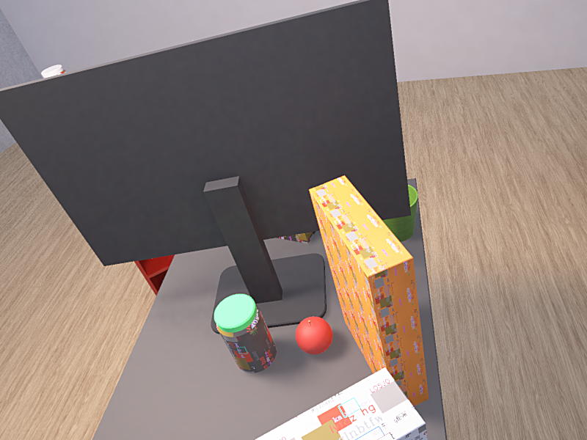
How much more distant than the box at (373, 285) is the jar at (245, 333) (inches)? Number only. 8.3
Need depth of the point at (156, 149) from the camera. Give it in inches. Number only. 27.6
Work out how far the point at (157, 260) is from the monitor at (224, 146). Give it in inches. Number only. 55.8
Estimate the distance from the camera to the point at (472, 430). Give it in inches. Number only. 53.2
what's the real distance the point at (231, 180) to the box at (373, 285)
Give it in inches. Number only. 12.5
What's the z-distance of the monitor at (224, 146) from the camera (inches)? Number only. 27.3
